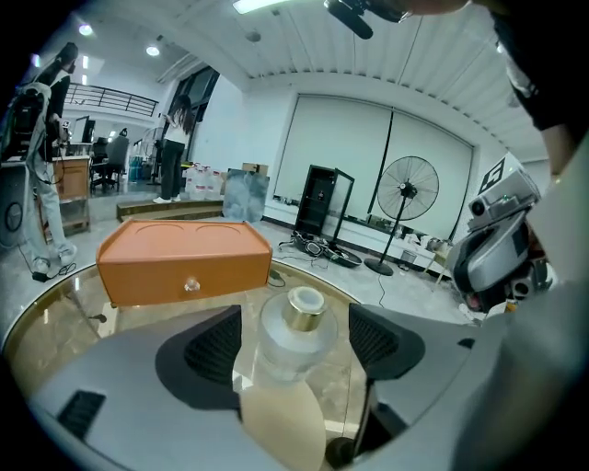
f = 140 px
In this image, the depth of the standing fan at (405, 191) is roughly 1341 millimeters.
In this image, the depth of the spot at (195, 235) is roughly 203 millimeters.
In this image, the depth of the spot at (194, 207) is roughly 1942 millimeters.
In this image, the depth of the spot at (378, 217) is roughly 2099 millimeters.
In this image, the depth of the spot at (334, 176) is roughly 1646 millimeters.
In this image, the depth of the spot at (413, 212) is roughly 1325 millimeters.
